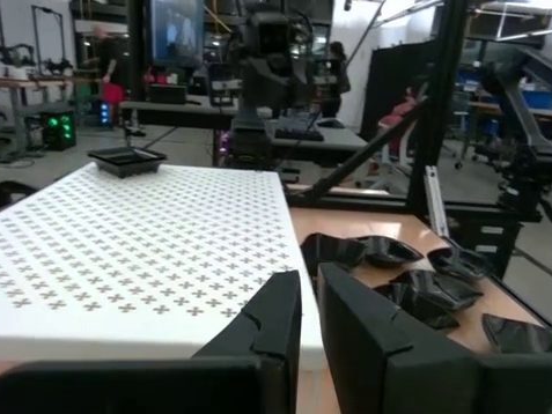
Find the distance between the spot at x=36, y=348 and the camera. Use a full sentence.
The range from the camera to the spot at x=36, y=348 is 15.7 cm.
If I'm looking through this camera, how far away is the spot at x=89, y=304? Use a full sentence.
In this image, the depth of the spot at x=89, y=304 is roughly 18.0 cm.
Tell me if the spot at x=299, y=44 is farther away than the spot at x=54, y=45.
no
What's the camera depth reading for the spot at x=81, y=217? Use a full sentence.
The camera depth at the spot at x=81, y=217 is 28.2 cm.
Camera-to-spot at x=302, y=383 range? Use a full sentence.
The spot at x=302, y=383 lies at roughly 31.9 cm from the camera.
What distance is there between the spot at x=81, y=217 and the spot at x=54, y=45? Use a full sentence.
From the spot at x=81, y=217 to the spot at x=54, y=45 it is 563.4 cm.
